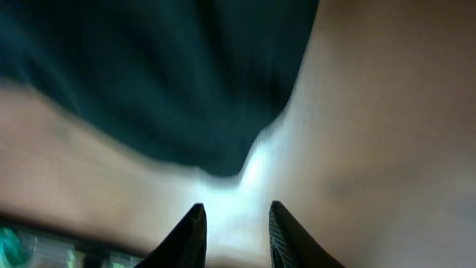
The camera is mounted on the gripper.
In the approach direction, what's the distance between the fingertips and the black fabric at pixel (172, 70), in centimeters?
8.1
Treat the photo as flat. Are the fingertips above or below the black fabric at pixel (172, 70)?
below
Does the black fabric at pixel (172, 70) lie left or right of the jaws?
left
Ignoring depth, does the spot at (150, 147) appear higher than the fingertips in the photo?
yes
